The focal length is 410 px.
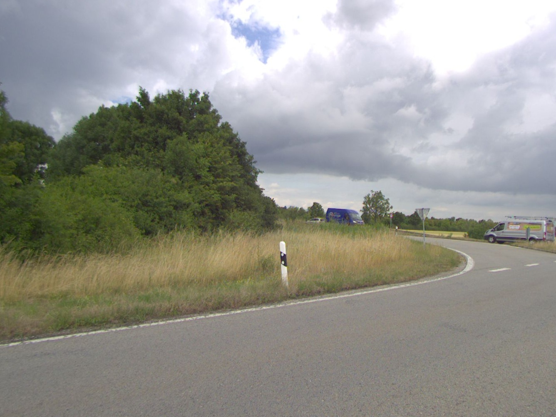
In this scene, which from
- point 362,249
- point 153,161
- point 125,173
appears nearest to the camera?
point 362,249

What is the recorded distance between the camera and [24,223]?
11180mm

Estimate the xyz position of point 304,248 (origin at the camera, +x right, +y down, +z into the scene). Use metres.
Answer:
(0.94, 1.37, 14.66)

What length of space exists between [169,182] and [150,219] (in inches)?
157

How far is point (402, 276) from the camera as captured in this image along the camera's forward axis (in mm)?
10914

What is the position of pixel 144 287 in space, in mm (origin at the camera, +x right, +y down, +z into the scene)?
(-2636, 1498, 8088)

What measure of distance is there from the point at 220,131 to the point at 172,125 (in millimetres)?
3215

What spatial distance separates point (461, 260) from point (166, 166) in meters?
15.9

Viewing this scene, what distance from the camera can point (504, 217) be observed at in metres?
39.3

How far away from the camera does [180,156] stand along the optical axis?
23596 millimetres

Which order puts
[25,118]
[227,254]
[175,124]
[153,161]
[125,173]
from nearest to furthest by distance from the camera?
[227,254] → [125,173] → [153,161] → [175,124] → [25,118]

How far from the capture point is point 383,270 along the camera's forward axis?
1123 centimetres

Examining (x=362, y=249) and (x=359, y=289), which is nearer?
(x=359, y=289)

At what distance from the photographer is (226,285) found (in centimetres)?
779

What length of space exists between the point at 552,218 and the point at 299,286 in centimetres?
3752

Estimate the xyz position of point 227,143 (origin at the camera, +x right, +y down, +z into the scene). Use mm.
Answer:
(-3203, -3977, 26386)

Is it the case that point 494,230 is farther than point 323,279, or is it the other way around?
point 494,230

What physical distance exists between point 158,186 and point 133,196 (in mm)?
1936

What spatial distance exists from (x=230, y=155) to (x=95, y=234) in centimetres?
1372

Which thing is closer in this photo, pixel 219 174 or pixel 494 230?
pixel 219 174

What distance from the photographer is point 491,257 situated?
1702 cm

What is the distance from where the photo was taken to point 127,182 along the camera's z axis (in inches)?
765

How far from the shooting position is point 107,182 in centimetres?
1884
